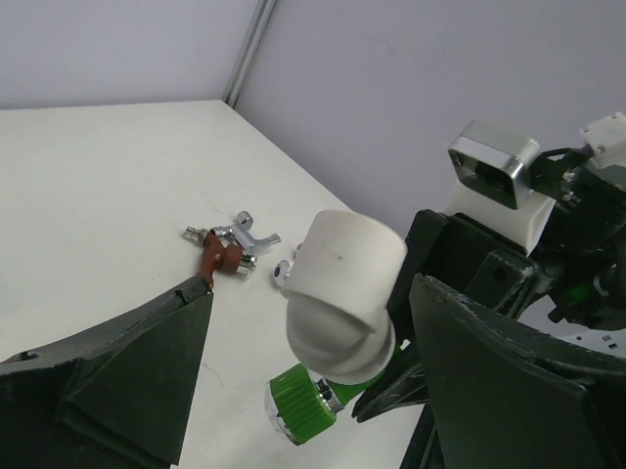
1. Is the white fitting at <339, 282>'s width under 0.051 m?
Yes.
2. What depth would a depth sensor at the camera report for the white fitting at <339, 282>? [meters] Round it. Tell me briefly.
0.13 m.
